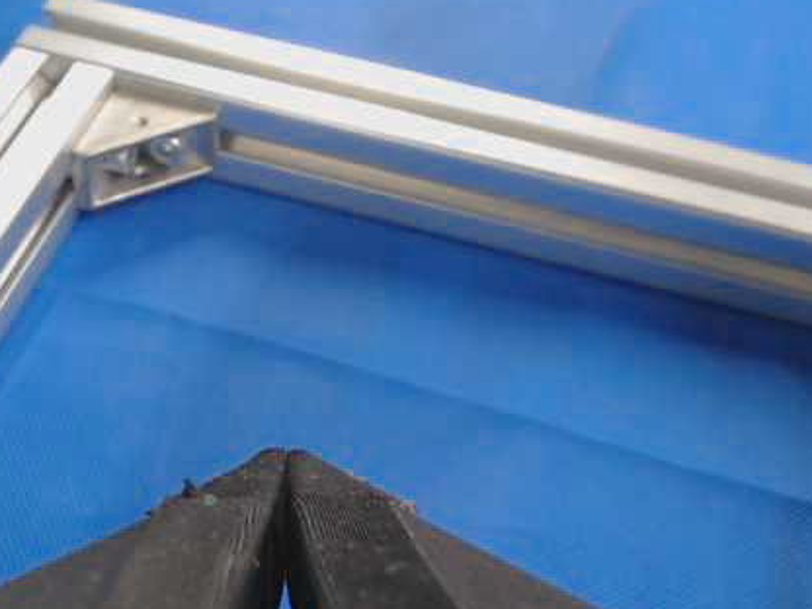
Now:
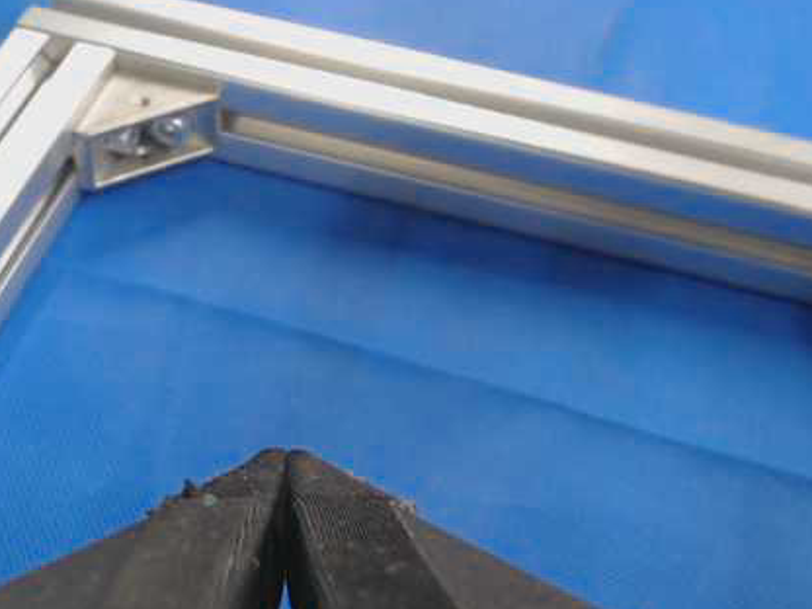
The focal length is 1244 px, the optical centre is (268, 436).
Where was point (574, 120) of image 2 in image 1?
[572, 142]
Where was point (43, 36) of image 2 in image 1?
[42, 55]
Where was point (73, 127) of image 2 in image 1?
[71, 146]
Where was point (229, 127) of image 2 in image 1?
[227, 148]
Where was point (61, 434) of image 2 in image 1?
[60, 451]
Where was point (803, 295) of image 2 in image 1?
[799, 317]
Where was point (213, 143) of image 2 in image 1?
[211, 163]
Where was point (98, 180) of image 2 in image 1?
[96, 199]
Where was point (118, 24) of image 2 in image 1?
[117, 44]
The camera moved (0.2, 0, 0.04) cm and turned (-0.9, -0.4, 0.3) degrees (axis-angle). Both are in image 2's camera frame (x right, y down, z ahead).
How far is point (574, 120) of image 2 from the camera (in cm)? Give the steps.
Match in image 1: (572, 142)
Lens distortion: small
Without the rotation = (572, 142) rotated by (0.9, 0.4, -0.3) degrees = (581, 119)
Parallax in x = 581 - 574 = 7 px, too small to triangulate
Depth by eye ≈ 32.1 cm
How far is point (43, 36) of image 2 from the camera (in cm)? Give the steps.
Match in image 1: (42, 55)
Lens distortion: small
Without the rotation = (42, 55) rotated by (0.9, 0.4, -0.3) degrees = (48, 35)
Parallax in x = 48 - 43 = 5 px, too small to triangulate
Depth by eye ≈ 33.7 cm
